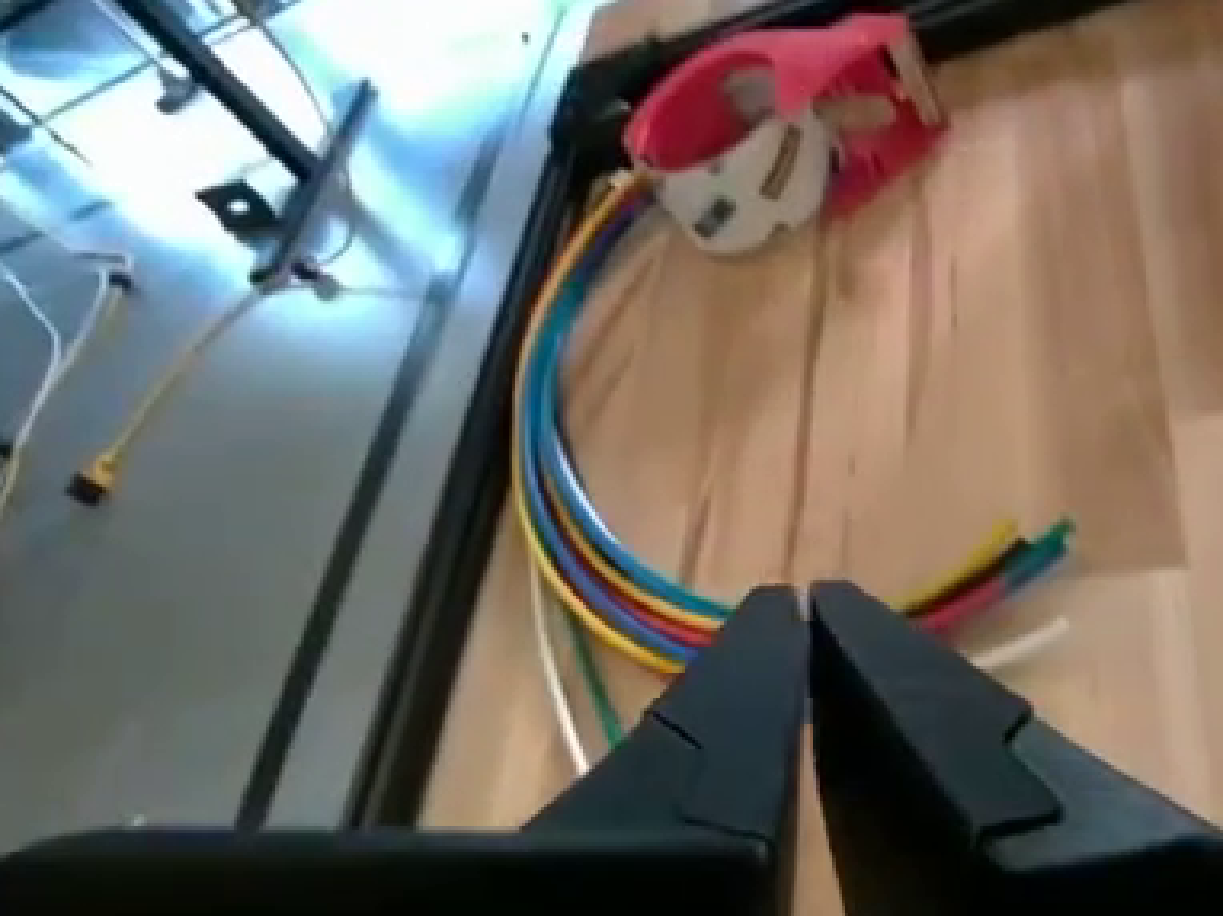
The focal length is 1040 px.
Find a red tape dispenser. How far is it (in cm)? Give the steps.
Position in the image: (789, 120)
Edges: (747, 33), (816, 209)
Span in the image = √((816 - 747)² + (209 - 33)²) = 189 px
Real span ≈ 8.6 cm
Depth = focal length × real span / span in the image = 1040 × 8.6 / 189 = 47.3 cm
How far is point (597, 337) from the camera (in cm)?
49.9
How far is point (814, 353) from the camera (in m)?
0.423
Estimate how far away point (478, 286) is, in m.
2.165
